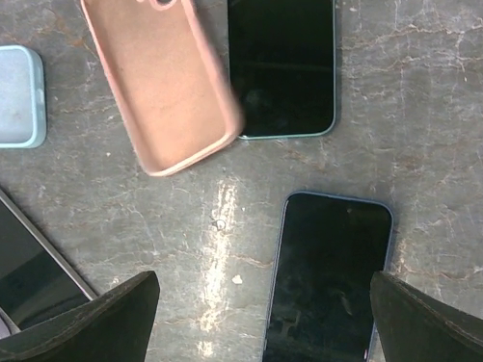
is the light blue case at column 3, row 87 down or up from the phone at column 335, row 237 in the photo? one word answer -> up
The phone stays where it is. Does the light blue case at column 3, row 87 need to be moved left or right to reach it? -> right
